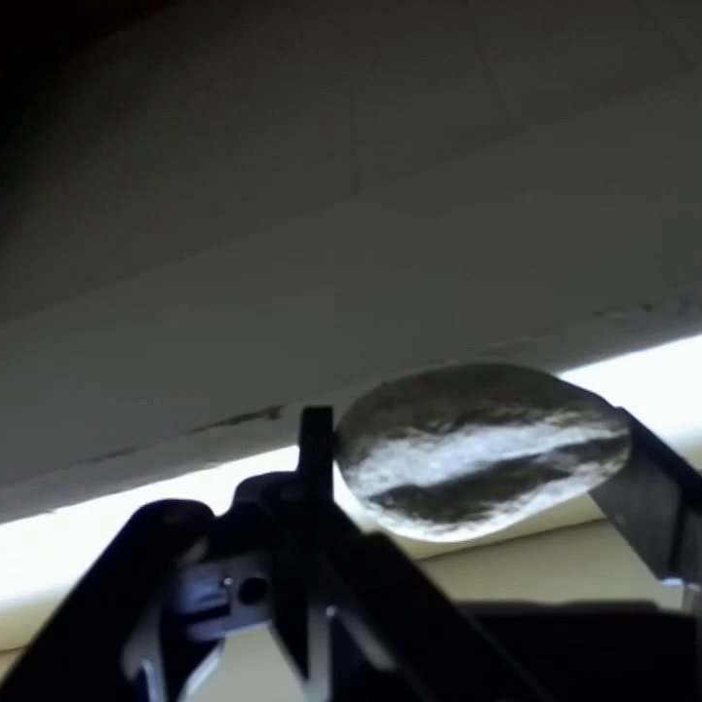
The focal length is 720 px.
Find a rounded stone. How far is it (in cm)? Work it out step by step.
Location: (479, 442)
Endpoints: (345, 481), (620, 412)
Apparent span = sqrt((620 - 345)^2 + (481 - 412)^2) = 284 px
Real span ≈ 5.7 cm
Distance = focal length * real span / apparent span = 720 * 5.7 / 284 = 14.5 cm
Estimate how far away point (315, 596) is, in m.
0.101
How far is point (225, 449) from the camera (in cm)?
21.8
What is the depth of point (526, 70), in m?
0.380
